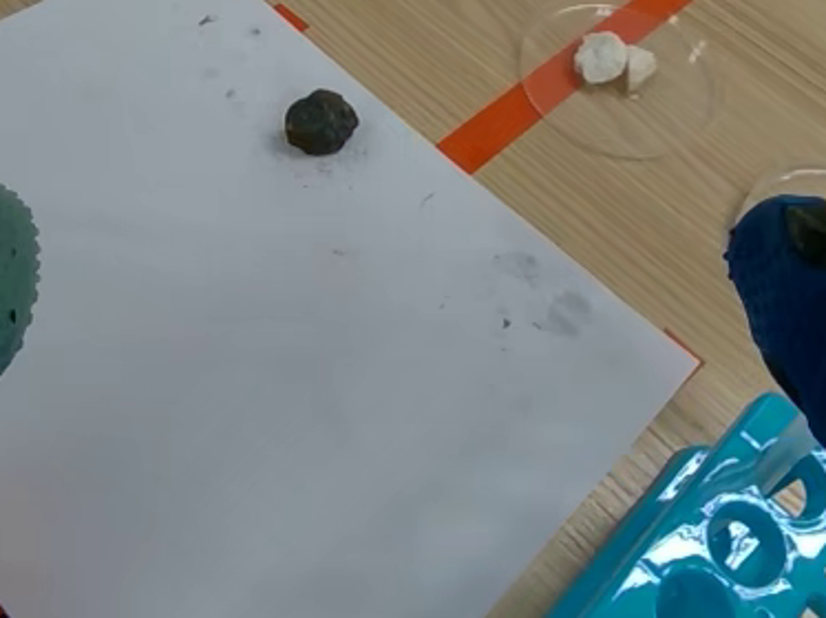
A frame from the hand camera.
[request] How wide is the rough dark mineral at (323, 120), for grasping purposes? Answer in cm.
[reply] 2.6 cm
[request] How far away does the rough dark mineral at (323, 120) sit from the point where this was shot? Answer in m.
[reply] 0.334 m
